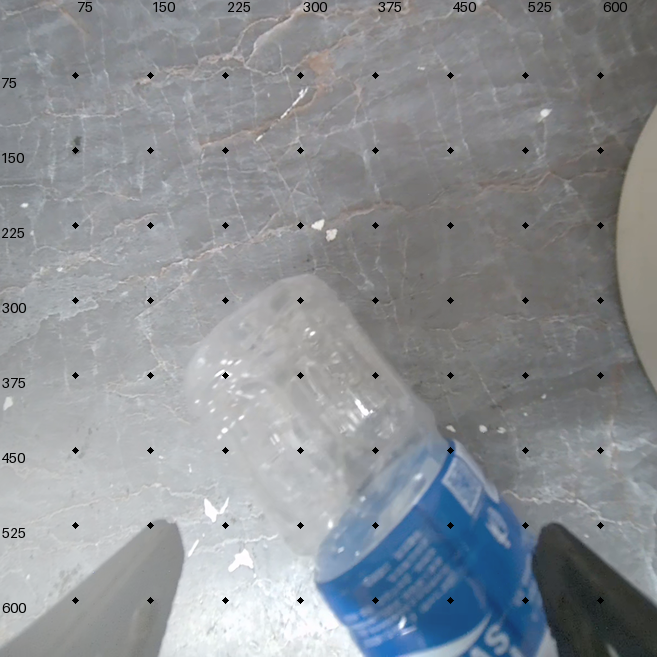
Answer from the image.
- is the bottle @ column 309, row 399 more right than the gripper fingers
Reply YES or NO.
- NO
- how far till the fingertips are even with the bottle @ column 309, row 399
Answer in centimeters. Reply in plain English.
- Ignoring sideways offset, the bottle @ column 309, row 399 is ahead of the fingertips along the approach axis by 7.2 centimetres.
